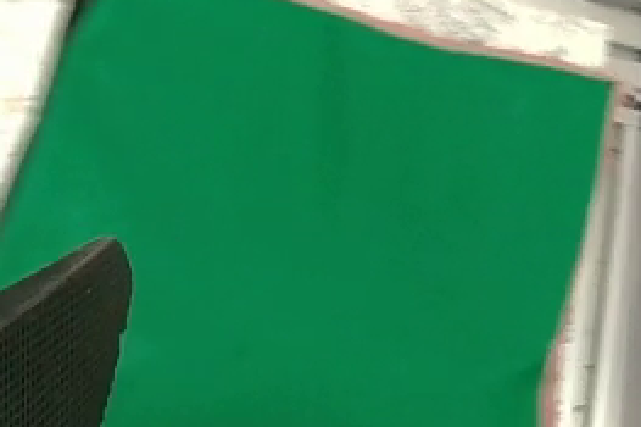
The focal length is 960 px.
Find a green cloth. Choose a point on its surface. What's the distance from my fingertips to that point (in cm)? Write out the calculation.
Where the fingertips would meet: pixel (401, 258), depth ≈ 14.9 cm
Green cloth: pixel (347, 203), depth ≈ 41.9 cm
Ahead = object depth - fingertip depth = 41.9 - 14.9 = 27.0 cm
Right of the fingertips ≈ -2.6 cm
Down from the fingertips ≈ 1.1 cm
Distance = √(ahead² + right² + down²) = √(27.0² + (-2.6)² + 1.1²) = 27.1 cm
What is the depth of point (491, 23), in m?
0.525
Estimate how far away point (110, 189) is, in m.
0.391
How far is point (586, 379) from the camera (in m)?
0.490
